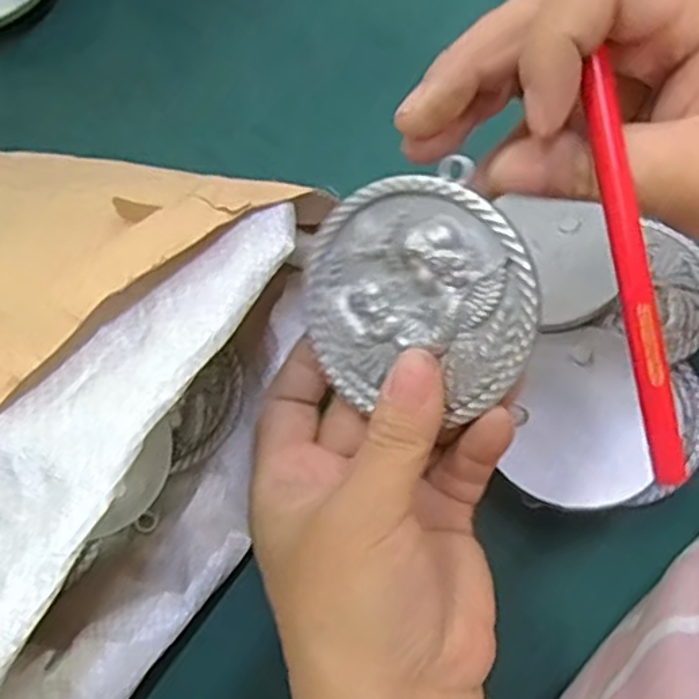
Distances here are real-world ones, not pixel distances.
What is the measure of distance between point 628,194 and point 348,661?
0.480 ft

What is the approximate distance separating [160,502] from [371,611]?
14.0 cm

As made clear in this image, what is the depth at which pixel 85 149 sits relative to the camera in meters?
0.38

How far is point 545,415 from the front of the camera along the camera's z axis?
0.30 meters

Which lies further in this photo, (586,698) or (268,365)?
(268,365)

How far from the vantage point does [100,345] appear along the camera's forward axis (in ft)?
0.73

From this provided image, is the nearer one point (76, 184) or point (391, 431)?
point (391, 431)

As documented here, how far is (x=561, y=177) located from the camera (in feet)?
0.73

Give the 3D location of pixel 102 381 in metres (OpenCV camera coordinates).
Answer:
(-0.067, 0.009, 0.213)

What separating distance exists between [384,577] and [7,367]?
4.48 inches

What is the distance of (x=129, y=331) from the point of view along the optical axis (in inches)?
8.93

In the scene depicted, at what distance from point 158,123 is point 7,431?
218 millimetres

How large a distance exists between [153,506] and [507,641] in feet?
0.50

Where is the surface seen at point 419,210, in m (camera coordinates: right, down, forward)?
(0.021, -0.040, 0.230)

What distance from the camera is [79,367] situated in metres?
0.22

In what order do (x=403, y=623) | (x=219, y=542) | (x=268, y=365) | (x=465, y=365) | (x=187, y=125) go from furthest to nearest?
1. (x=187, y=125)
2. (x=268, y=365)
3. (x=219, y=542)
4. (x=465, y=365)
5. (x=403, y=623)

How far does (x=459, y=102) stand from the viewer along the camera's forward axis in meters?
0.22

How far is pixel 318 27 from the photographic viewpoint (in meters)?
0.39

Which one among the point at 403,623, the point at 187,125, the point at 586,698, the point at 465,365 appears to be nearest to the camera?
the point at 403,623

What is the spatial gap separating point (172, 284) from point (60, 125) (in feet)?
0.60

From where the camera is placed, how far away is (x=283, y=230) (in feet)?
0.85

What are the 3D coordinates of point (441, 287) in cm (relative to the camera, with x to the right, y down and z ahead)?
(2.7, -1.8, 22.7)

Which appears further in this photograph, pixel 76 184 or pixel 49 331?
pixel 76 184
